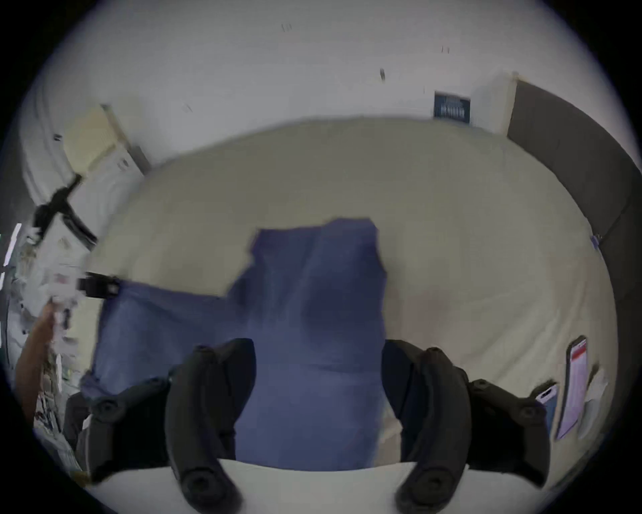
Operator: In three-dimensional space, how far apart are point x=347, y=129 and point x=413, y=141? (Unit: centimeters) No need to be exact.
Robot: Just about 20 cm.
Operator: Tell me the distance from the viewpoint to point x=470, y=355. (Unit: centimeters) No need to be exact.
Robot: Close to 14 cm.
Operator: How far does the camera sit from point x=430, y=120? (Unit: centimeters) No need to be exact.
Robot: About 49 cm.
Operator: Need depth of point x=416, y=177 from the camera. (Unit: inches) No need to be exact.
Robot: Looks like 11 in.
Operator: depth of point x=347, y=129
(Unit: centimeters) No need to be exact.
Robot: It's about 48 cm away.
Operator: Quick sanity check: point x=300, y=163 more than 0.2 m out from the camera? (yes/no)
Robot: yes
